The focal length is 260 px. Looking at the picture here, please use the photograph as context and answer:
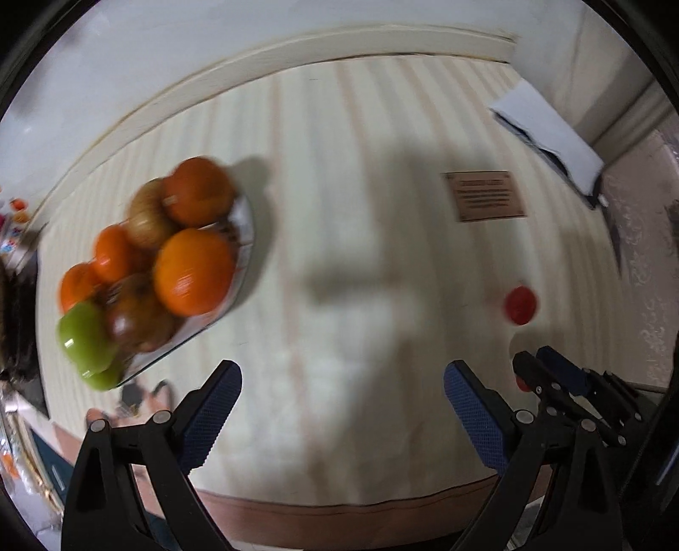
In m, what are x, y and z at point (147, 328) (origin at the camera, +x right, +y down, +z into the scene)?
(-0.145, 0.031, 0.154)

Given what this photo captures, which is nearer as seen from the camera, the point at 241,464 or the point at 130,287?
the point at 130,287

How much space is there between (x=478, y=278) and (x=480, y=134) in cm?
15.3

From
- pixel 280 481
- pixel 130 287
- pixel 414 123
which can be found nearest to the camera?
pixel 130 287

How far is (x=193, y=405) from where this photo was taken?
72mm

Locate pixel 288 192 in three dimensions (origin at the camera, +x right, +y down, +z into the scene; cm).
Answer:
(-4.5, -8.2, 21.2)

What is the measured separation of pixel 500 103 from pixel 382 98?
0.134 meters

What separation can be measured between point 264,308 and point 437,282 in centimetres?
13.5

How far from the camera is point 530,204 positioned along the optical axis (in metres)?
0.187

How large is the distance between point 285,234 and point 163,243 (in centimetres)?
10.6

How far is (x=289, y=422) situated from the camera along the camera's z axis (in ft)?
0.602

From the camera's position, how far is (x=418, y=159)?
0.204m

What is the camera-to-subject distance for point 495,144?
19.9 centimetres

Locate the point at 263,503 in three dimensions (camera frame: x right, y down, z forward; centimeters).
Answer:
(-7.2, 20.2, 17.3)

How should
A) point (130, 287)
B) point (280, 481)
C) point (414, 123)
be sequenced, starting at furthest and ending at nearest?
point (414, 123), point (280, 481), point (130, 287)

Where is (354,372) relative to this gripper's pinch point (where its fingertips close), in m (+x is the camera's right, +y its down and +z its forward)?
(0.010, 0.028, 0.054)

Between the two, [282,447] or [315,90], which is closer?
[282,447]

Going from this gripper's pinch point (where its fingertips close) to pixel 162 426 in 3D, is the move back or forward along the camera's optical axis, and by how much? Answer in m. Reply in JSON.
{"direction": "back", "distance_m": 0.072}

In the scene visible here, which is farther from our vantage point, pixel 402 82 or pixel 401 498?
pixel 402 82

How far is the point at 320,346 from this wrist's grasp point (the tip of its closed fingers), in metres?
0.062

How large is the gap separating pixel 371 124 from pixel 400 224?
11.0 centimetres

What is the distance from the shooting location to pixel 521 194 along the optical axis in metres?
0.189

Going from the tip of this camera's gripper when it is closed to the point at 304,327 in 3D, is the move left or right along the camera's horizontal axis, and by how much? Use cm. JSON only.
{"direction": "left", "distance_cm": 2.8}

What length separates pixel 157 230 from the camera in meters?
0.165

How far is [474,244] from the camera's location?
18.8 cm

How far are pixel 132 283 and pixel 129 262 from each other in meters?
0.045

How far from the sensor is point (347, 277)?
0.640 feet
